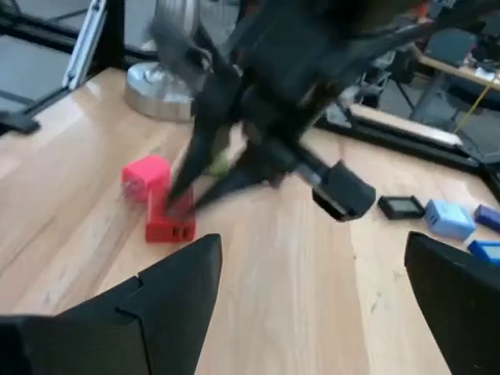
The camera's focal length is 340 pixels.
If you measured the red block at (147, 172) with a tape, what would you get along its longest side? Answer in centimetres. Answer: The length of the red block at (147, 172) is about 5.4 centimeters.
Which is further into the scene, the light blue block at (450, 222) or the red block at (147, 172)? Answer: Between the light blue block at (450, 222) and the red block at (147, 172), the object deeper in the scene is the light blue block.
